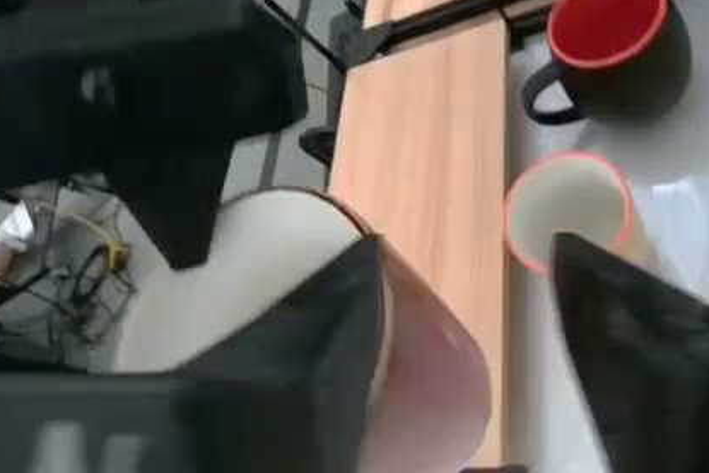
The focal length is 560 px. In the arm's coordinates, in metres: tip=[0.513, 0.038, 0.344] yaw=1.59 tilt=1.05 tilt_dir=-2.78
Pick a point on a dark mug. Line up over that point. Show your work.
Dark mug: pixel (617, 35)
Where the gripper would land: (706, 463)
Offset right in the picture ≈ 0.027 m (measured in the arm's xy plane; from this camera angle, the point appears left of the landing spot)
Offset up in the picture ≈ 0.289 m
Picture right, in the arm's axes = (cos(yaw), sin(yaw)) = (cos(1.59), sin(1.59)) = (-0.019, 1.000)
Picture up, in the arm's axes = (-sin(yaw), cos(yaw)) = (-1.000, -0.019)
Move = offset right × picture right + offset up × picture up = 0.027 × (-0.019, 1.000) + 0.289 × (-1.000, -0.019) = (-0.290, 0.022) m
Goal = tip + move = (0.513, 0.038) + (-0.290, 0.022) = (0.223, 0.060) m
Length of the move = √((-0.290)² + 0.022²) = 0.291 m
Lined up before moving (within 0.02 m)? 0.291 ≥ 0.02, so no
